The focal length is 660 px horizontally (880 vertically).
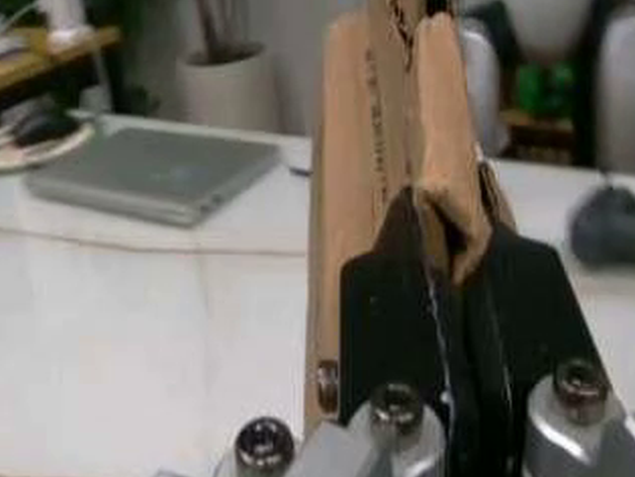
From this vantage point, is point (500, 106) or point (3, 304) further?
point (500, 106)

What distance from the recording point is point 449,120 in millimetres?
128

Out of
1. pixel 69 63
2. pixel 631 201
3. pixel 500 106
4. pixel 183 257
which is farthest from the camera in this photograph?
pixel 69 63

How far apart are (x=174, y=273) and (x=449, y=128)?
22.97 inches

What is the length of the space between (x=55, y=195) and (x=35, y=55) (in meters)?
1.07

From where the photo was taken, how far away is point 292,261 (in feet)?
2.19

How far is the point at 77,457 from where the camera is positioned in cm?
48.6

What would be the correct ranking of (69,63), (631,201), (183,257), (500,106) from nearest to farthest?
1. (631,201)
2. (183,257)
3. (500,106)
4. (69,63)

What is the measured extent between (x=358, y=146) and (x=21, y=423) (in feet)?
1.44

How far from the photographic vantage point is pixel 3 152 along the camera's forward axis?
1066 millimetres

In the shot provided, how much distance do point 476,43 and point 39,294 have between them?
61.4 centimetres

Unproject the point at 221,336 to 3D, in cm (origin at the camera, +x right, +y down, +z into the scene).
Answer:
(-8.1, 6.3, 58.1)

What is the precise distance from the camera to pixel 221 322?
23.48 inches

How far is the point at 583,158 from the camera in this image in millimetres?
946

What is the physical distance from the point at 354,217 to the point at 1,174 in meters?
0.96

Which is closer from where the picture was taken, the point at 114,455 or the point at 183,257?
the point at 114,455

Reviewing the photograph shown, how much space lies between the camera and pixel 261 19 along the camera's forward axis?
2.93 metres

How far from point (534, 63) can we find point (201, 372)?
614mm

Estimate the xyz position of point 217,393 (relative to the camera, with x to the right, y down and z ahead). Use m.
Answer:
(-0.076, 0.090, 0.520)

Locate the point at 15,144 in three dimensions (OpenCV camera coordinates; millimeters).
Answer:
(-479, -114, 1082)

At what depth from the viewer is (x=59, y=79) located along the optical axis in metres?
1.85

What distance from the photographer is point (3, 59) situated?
1818mm

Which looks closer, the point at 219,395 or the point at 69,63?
the point at 219,395
